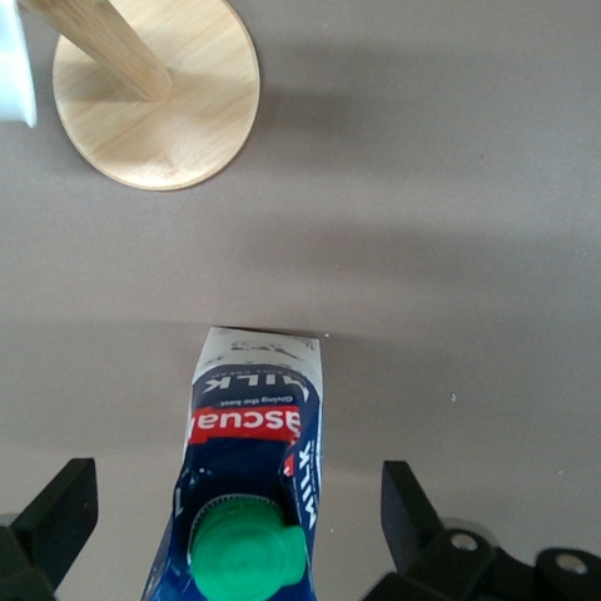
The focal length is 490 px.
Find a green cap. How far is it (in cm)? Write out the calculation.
Pixel: (241, 560)
Edge pixels: (188, 547), (306, 547)
Span in pixels = 306 - 188 = 118 px
Physical span ≈ 3.6 cm
Depth = focal length · physical span / span in pixels = 490 · 3.6 / 118 = 14.9 cm
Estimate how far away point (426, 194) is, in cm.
31.2
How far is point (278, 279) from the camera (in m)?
0.325
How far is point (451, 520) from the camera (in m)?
0.360
